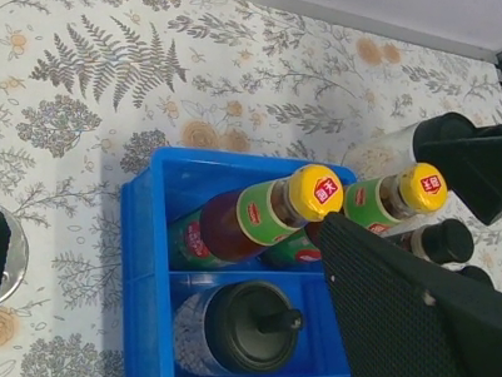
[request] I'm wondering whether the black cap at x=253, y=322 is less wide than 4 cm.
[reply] no
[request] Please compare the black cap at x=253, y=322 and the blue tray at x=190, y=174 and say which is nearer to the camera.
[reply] black cap
